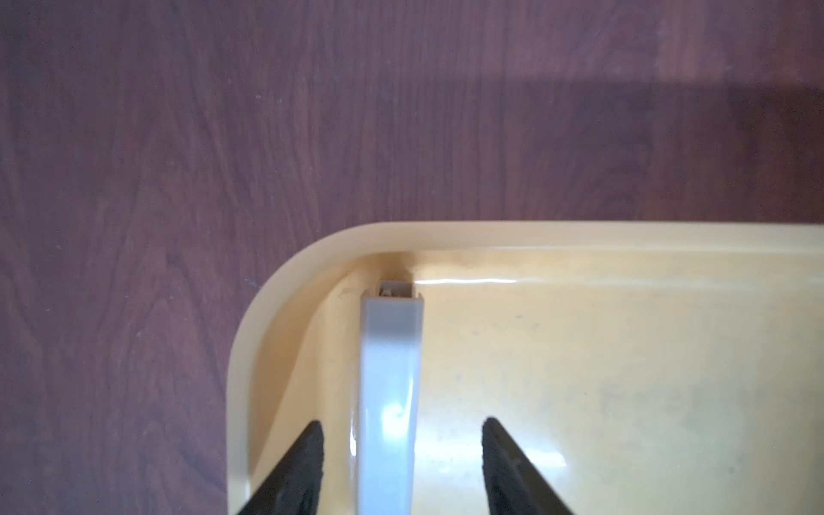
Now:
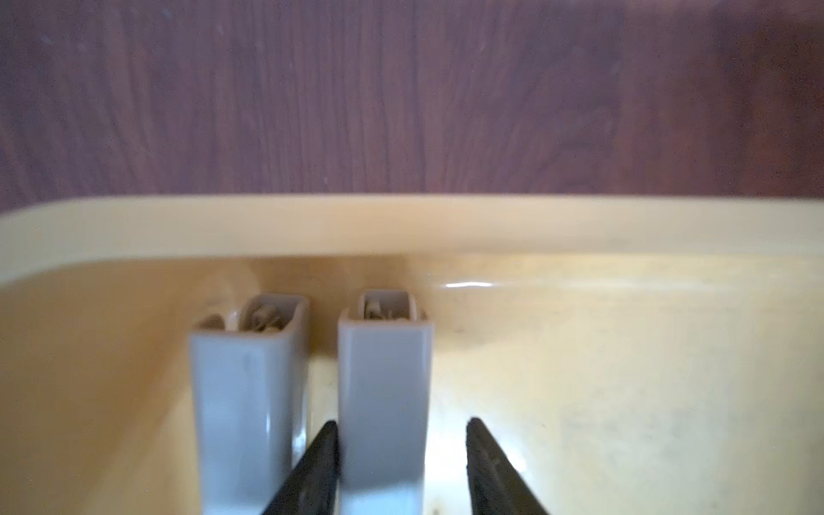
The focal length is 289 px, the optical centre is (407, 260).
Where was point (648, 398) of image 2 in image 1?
[674, 370]
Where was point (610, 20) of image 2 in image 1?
[646, 82]
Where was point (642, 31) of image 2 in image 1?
[671, 90]
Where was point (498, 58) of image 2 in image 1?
[562, 109]
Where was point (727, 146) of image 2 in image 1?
[739, 175]
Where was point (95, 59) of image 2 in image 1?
[287, 108]
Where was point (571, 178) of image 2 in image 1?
[614, 195]
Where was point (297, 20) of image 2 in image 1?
[422, 83]
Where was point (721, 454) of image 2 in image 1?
[738, 423]
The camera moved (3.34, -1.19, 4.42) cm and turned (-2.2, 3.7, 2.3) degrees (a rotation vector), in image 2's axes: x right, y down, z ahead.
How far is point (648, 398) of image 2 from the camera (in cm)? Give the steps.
Match in image 1: (674, 370)
Lens distortion: small, but non-square pixels can throw off triangulation
Depth ~ 12.8 cm
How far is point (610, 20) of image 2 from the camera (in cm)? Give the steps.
Match in image 1: (646, 82)
Lens distortion: small, but non-square pixels can throw off triangulation
Depth ~ 10.6 cm
